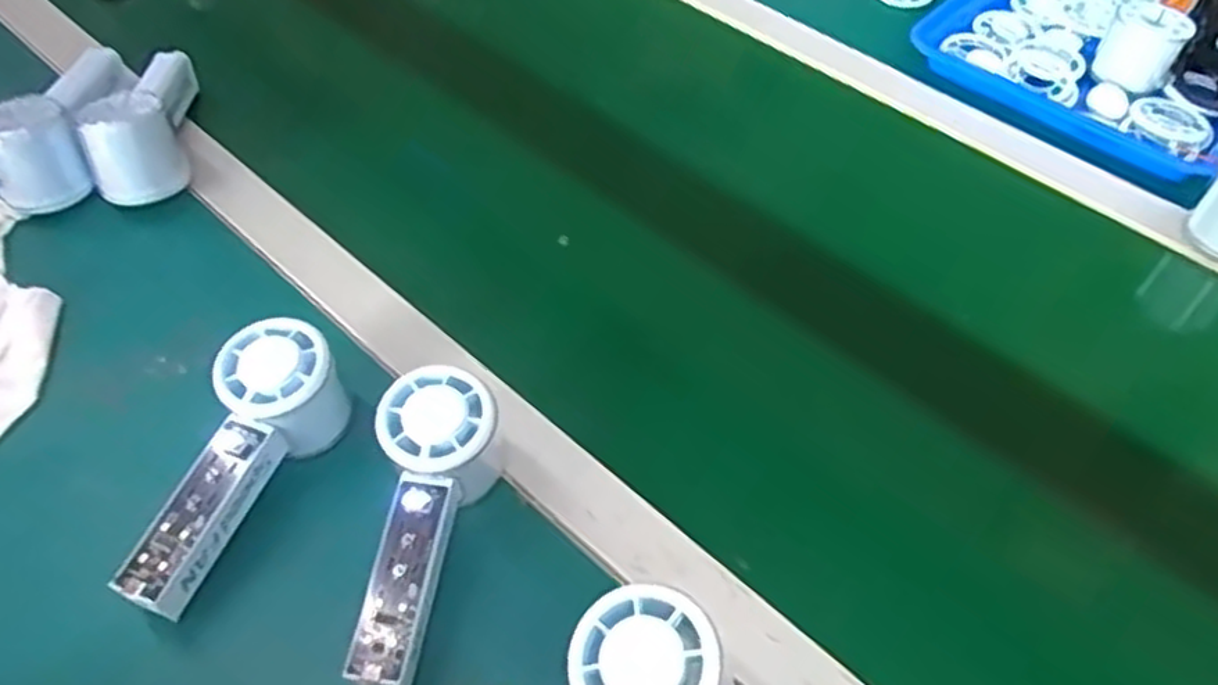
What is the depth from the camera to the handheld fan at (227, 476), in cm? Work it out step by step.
Edge pixels: (313, 324), (173, 620)
Physical span across the view ≈ 16.8 cm
Apparent span = sqrt((313 - 173)^2 + (620 - 324)^2) = 327 px
Focal length ≈ 890 px
Depth = focal length * physical span / apparent span = 890 * 16.8 / 327 = 45.7 cm
